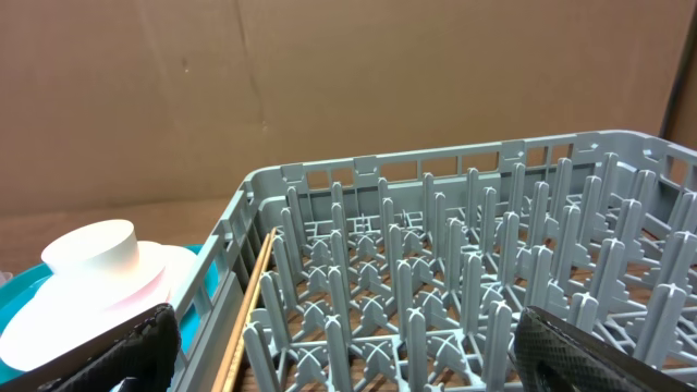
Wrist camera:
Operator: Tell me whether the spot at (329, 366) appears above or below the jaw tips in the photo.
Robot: below
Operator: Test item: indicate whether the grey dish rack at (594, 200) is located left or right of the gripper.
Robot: right
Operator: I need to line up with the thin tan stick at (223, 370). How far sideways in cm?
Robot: left by 9.5 cm
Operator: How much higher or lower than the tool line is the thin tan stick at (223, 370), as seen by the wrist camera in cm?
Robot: down by 16.5 cm
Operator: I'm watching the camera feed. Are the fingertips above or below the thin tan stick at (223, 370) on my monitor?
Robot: above
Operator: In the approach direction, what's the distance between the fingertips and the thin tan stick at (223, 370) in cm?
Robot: 11.8 cm
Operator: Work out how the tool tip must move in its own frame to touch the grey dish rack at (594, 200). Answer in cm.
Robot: right by 26.4 cm, down by 9.1 cm, forward by 26.8 cm
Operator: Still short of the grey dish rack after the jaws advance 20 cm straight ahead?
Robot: yep
